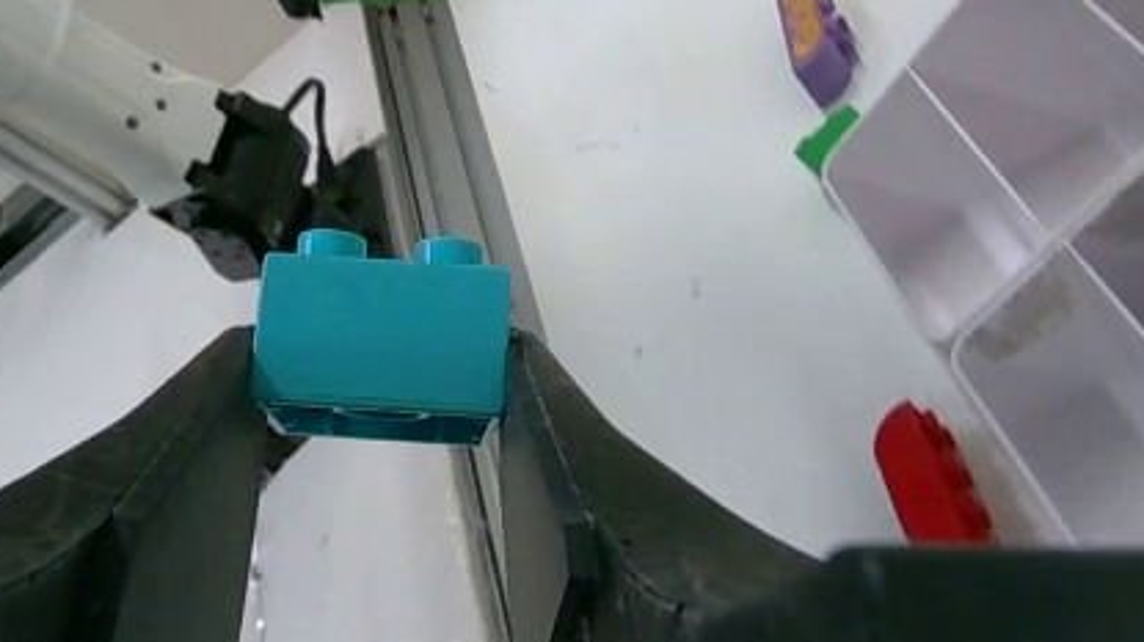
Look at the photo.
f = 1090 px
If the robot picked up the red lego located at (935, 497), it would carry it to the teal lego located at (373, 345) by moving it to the left in the frame.
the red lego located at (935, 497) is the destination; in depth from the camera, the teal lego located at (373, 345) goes farther
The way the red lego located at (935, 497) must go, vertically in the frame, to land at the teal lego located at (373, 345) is up.
